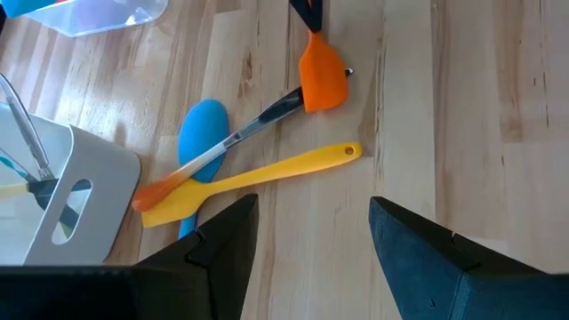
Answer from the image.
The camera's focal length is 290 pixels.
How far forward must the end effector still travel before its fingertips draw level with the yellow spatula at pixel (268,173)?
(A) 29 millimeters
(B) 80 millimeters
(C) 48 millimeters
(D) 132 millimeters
D
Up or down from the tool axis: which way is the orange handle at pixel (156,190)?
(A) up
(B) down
B
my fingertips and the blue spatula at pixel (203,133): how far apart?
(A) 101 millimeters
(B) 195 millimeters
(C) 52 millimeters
B
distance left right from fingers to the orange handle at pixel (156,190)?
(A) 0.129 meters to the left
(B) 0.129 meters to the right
A
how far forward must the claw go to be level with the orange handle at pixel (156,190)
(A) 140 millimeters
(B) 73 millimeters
A
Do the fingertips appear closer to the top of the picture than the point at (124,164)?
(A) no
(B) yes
A
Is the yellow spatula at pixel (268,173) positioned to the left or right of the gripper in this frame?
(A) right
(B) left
B
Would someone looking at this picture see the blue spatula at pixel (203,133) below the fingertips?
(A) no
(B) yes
A
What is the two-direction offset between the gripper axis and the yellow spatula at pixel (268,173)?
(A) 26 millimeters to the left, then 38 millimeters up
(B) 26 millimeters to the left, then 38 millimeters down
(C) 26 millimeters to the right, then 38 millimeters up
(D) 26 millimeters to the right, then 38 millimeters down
B
